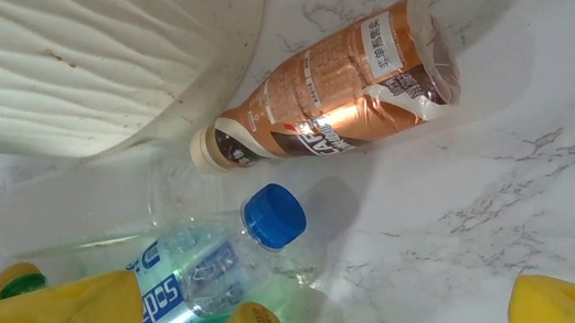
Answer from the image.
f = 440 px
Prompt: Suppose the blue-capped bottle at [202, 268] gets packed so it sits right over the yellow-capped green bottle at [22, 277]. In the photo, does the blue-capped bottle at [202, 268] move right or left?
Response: left

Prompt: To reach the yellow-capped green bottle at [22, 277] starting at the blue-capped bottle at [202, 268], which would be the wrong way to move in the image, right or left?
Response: right

